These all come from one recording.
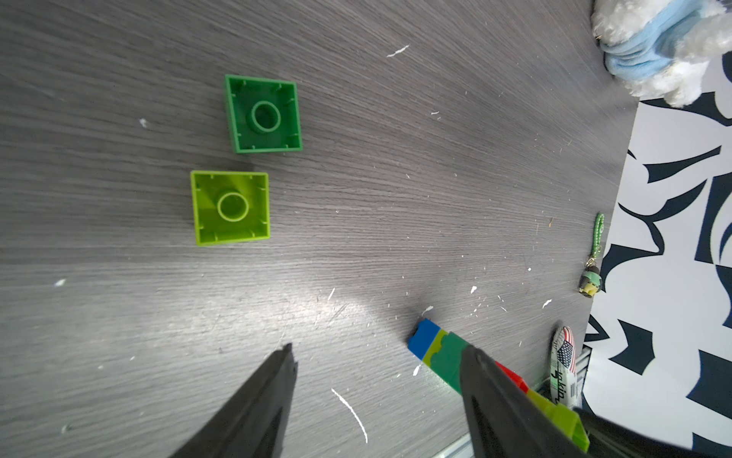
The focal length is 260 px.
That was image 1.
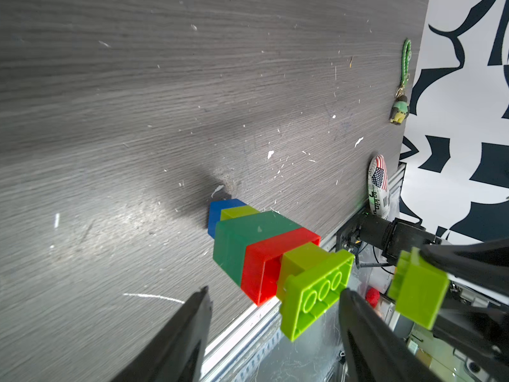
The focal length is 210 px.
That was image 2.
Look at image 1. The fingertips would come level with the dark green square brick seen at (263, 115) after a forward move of 3 inches.
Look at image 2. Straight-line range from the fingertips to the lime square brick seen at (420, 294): 3 inches.
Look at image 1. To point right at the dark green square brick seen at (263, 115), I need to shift 2 inches to the left and 3 inches up.
